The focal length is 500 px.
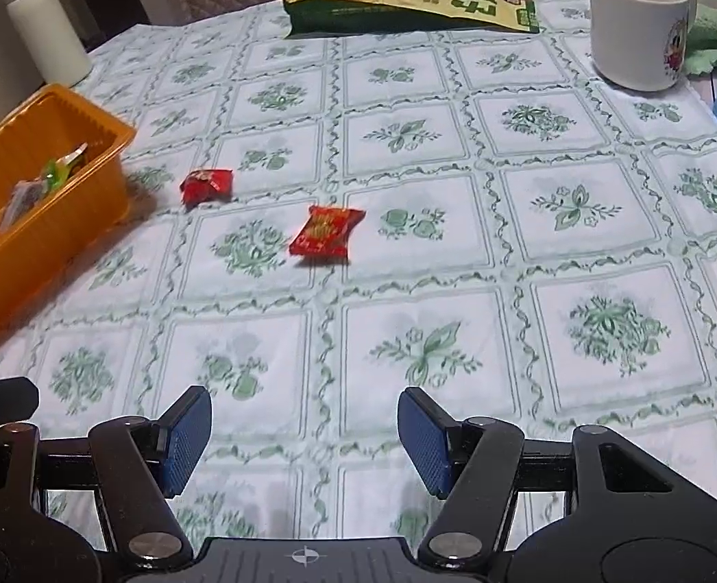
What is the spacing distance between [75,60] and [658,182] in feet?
2.15

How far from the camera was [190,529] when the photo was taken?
21.2cm

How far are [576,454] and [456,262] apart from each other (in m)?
0.20

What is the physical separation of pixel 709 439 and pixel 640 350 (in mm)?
58

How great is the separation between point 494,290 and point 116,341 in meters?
0.22

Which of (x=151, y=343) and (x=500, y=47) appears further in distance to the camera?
(x=500, y=47)

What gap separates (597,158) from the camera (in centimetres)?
30.5

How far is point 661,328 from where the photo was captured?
0.748ft

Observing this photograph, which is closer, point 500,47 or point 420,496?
point 420,496

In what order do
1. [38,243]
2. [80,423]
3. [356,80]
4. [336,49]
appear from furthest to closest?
[336,49], [356,80], [38,243], [80,423]

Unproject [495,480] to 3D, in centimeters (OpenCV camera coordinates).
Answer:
(2.2, 2.9, 7.5)

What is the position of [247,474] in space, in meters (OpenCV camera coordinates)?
(-0.050, 0.086, 0.226)

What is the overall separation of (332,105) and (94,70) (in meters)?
0.40

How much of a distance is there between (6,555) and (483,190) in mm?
300

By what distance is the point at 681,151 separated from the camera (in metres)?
0.29

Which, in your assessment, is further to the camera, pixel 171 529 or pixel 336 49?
pixel 336 49

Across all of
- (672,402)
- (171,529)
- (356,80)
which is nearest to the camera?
(171,529)

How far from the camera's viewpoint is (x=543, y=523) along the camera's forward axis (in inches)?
7.27

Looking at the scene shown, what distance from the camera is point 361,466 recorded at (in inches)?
8.66

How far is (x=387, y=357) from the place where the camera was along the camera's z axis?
251 mm

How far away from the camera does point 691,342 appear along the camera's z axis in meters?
0.22

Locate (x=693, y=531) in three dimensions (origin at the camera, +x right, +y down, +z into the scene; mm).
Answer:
(48, 34, 55)

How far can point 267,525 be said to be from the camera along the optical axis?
0.21 metres
